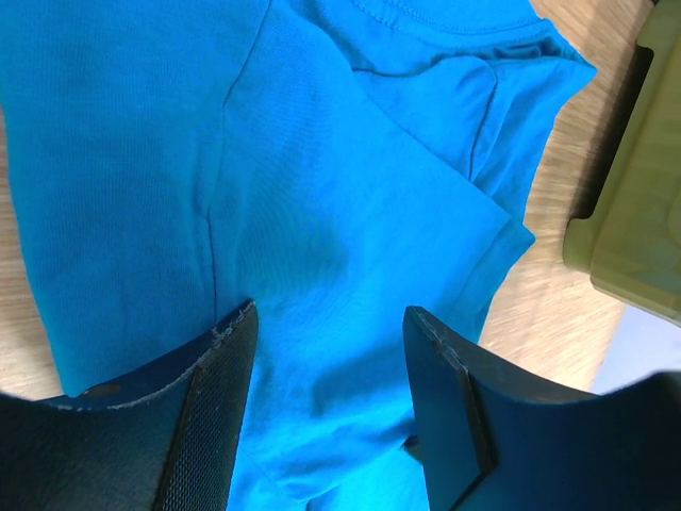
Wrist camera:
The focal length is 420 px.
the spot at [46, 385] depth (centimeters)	11.6
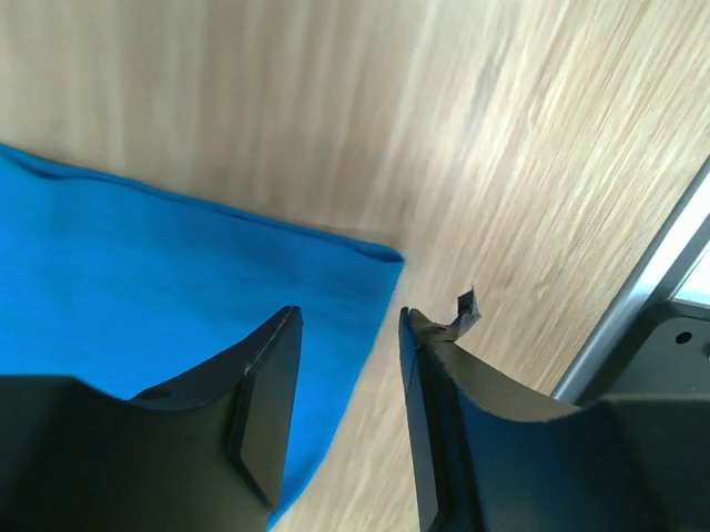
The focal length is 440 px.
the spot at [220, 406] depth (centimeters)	6.4
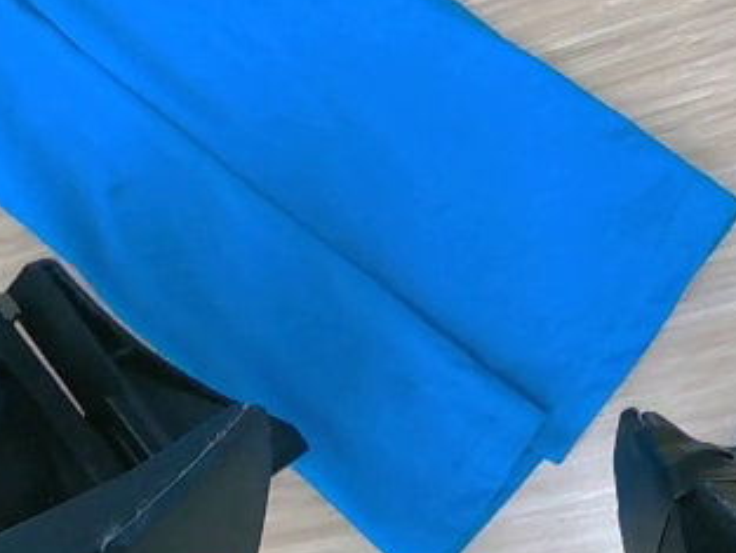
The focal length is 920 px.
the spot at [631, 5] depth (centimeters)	39.5
